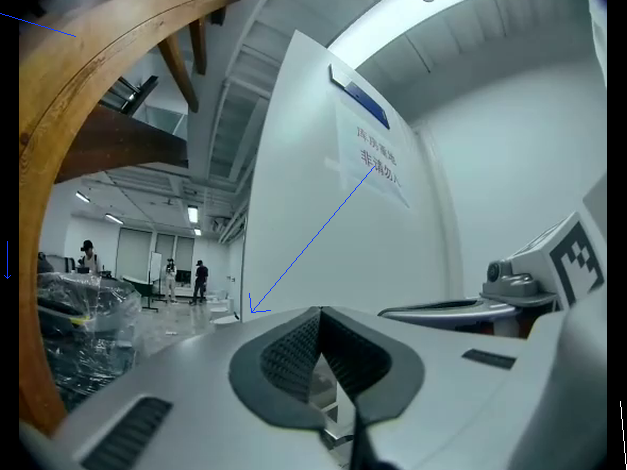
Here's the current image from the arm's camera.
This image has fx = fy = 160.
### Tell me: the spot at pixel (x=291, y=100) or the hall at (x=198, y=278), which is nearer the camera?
The spot at pixel (x=291, y=100)

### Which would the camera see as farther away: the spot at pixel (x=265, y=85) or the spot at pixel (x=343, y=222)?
The spot at pixel (x=265, y=85)

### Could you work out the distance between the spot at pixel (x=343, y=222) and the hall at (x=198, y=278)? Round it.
492 cm

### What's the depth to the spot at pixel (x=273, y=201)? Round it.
20 cm

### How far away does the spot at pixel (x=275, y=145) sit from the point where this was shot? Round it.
21 cm

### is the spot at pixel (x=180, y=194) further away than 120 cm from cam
Yes

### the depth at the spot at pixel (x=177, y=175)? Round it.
170 cm

